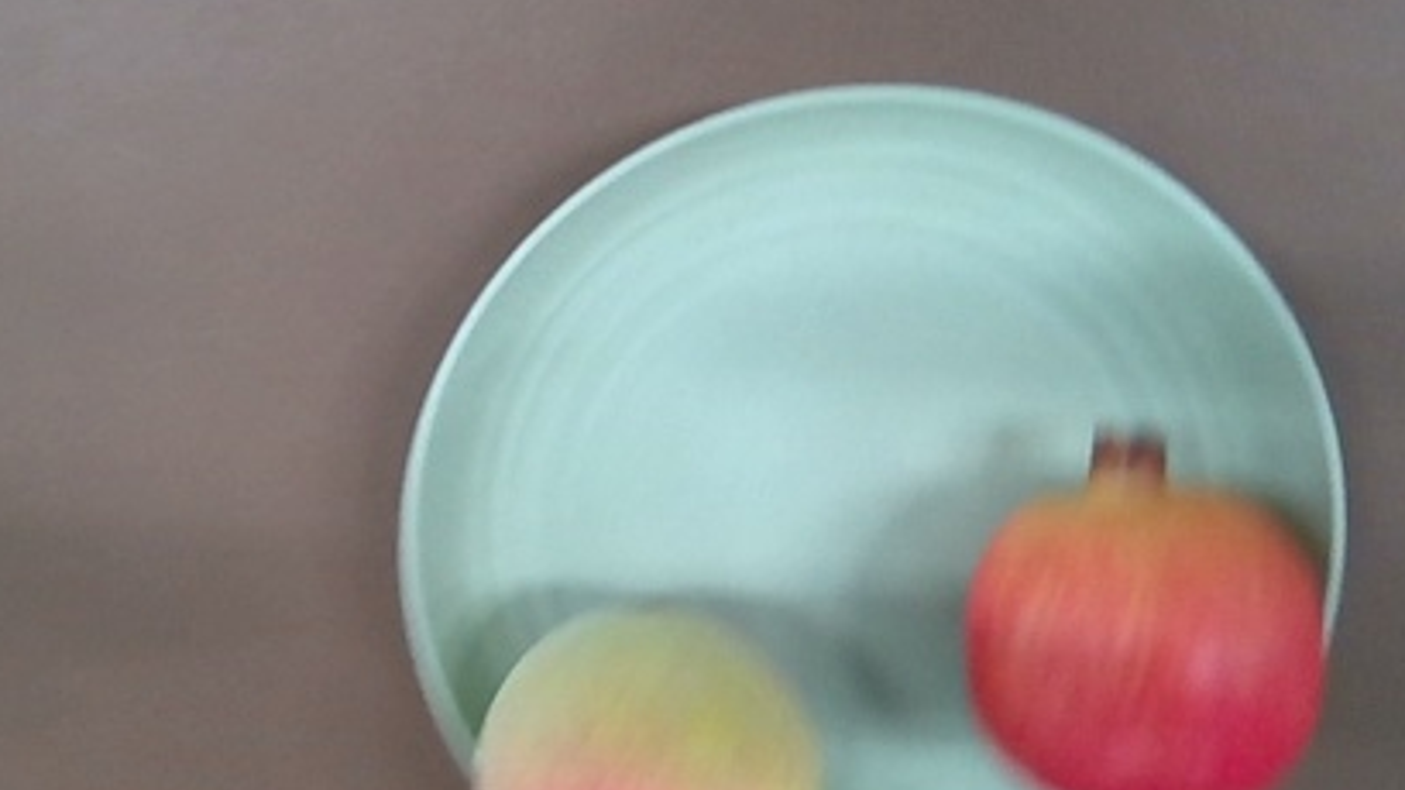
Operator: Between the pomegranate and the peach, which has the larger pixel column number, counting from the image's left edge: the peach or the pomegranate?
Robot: the pomegranate
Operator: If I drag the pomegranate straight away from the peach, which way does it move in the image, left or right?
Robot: right
